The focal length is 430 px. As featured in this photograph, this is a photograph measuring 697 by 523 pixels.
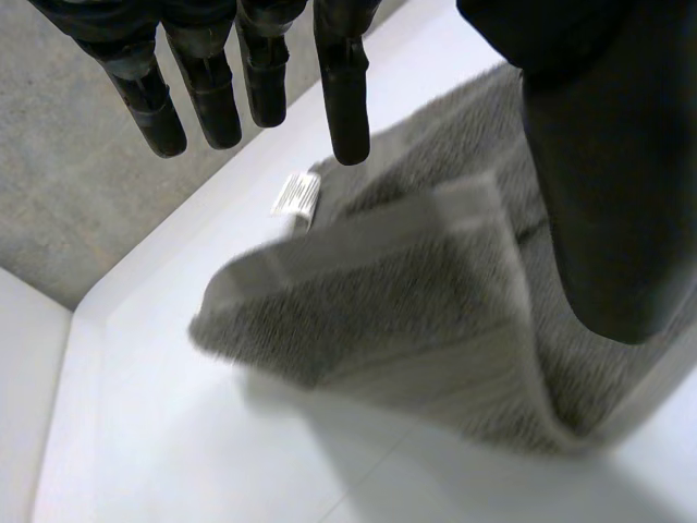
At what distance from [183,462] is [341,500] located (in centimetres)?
12.4

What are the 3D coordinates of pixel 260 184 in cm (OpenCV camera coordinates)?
(-10.3, -9.3, 49.6)

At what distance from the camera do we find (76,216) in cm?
56.8

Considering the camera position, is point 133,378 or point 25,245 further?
point 25,245

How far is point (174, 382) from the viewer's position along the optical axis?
31.8 centimetres

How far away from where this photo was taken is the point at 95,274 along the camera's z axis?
602 millimetres

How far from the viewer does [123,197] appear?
58.6 cm

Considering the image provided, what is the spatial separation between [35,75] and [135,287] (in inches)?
10.81

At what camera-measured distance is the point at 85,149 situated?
1.792 ft

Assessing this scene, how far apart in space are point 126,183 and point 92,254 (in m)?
0.112

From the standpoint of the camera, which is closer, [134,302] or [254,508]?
[254,508]

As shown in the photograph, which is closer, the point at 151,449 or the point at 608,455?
the point at 608,455

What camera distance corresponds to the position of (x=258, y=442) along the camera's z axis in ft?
0.757

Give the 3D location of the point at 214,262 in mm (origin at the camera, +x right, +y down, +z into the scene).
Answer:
(-135, -3, 427)

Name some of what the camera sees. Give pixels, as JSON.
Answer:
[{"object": "white label", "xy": [296, 196]}]

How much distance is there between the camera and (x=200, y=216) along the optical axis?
538 millimetres

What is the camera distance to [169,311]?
16.04 inches

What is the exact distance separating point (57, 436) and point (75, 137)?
364 millimetres
